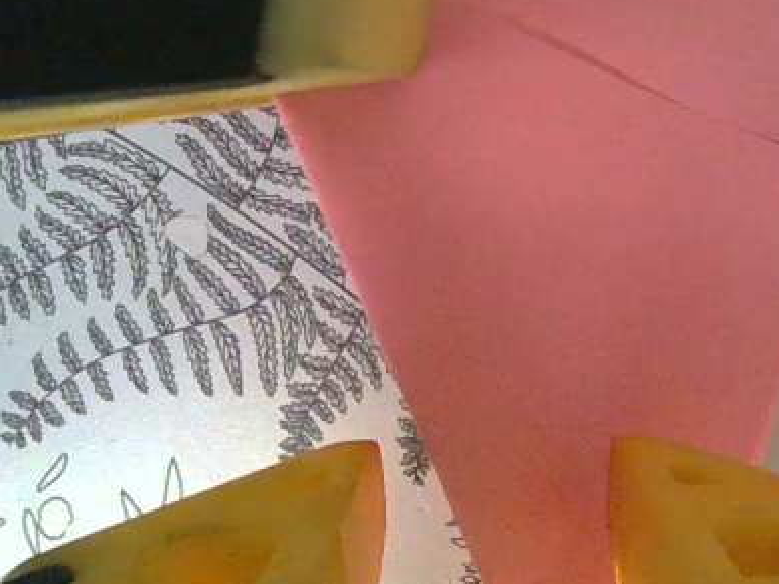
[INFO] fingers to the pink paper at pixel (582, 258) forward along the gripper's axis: 2.4 centimetres
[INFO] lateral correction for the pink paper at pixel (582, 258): right
